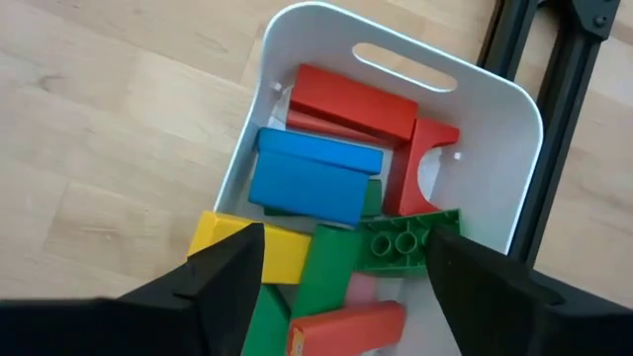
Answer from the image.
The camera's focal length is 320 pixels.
Prompt: How far does the spot at x=593, y=285 lie from the point of view of this shot (mm)? Digits only.
Response: 244

Prompt: The spot at x=29, y=241 closer than the white tray at x=514, y=110? (yes/no)
Response: no

Prompt: How much distance separates the camera from the spot at x=467, y=115 (mm)? Digits only.
Response: 183

Prompt: Which is the closer of the two, the spot at x=327, y=23 or the spot at x=406, y=123?
Response: spot at x=327, y=23

Prompt: Tell me if the spot at x=135, y=54 is nearer to the camera than 400 millimetres. (yes/no)
Response: yes

Prompt: Report the depth value at the spot at x=381, y=285. (in mm) Digits only.
Response: 218

Prompt: Any idea how far the white tray at x=514, y=110 is from the spot at x=593, y=285 (mm)? Digits only.
Response: 184

